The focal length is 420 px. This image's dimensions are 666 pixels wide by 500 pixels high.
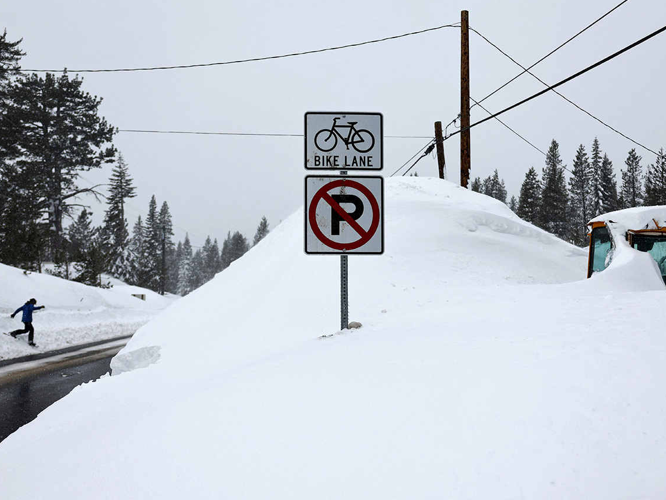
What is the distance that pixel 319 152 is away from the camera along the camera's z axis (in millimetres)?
5018

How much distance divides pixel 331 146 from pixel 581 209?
73426mm

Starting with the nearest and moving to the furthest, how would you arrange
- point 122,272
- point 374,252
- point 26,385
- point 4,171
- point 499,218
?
point 374,252
point 26,385
point 499,218
point 4,171
point 122,272

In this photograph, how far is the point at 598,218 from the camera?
10.1 meters

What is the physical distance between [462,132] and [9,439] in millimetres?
14413

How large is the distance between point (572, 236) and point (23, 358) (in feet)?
164

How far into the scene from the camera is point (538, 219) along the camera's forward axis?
178 ft

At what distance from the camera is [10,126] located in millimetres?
30039

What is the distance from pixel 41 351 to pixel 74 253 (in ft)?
75.8

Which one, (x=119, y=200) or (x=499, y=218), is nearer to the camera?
(x=499, y=218)

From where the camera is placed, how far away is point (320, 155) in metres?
5.02

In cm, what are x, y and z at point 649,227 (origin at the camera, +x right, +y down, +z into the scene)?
(725, -52, 946)

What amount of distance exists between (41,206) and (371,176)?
116 ft

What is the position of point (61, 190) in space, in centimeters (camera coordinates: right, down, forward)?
(-2469, -542, 3853)

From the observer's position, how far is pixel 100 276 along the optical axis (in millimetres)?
33886

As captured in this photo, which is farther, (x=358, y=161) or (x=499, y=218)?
(x=499, y=218)

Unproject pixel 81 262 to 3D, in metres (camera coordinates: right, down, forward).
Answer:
(-19.60, 0.94, 33.09)

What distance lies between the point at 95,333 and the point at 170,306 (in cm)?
874

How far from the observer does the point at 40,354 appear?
526 inches

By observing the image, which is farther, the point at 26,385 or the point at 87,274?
the point at 87,274

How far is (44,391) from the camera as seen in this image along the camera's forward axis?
8827 mm

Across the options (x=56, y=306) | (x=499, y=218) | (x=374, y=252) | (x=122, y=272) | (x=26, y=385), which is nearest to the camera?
(x=374, y=252)

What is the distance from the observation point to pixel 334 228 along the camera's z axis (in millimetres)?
4964
